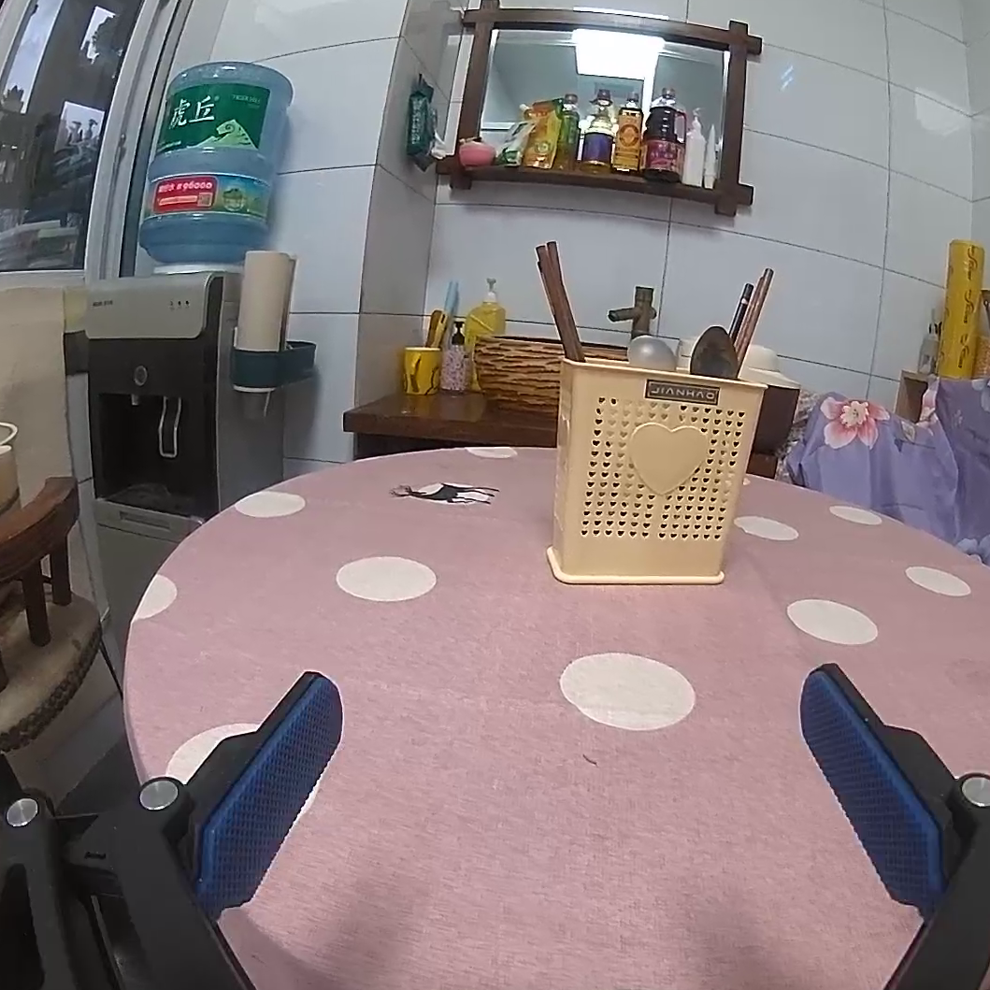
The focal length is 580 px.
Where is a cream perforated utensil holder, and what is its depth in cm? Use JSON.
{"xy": [650, 480], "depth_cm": 39.3}
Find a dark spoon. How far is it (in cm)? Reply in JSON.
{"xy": [713, 351], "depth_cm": 41.6}
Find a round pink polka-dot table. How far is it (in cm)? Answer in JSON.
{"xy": [475, 769], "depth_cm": 22.3}
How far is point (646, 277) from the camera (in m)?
1.332
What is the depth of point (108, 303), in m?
0.707
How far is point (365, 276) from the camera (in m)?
0.992
